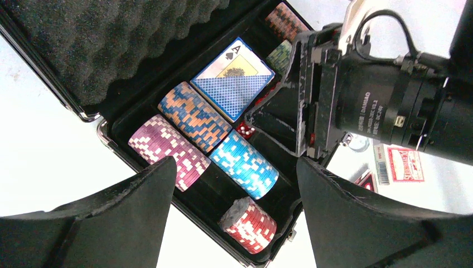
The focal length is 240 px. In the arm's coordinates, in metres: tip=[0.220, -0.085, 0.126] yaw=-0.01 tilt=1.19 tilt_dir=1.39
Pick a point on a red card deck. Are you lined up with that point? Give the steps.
Red card deck: pixel (405, 164)
Where the gripper would land if lowered straight down: (203, 174)
Error right in the picture ≈ 0.339 m
Error up in the picture ≈ 0.030 m
Picture right, in the arm's axes = (cos(yaw), sin(yaw)) = (cos(-0.01), sin(-0.01)) = (1.000, -0.010)
Picture up, in the arm's axes = (-sin(yaw), cos(yaw)) = (0.010, 1.000)
Move = error right × picture right + error up × picture up = 0.339 × (1.000, -0.010) + 0.030 × (0.010, 1.000) = (0.339, 0.027) m
Goal = tip + move = (0.220, -0.085) + (0.339, 0.027) = (0.559, -0.058) m
Distance to move = √(0.339² + 0.027²) = 0.340 m
Lined up (within 0.02 m)? 0.340 ≥ 0.02, so no
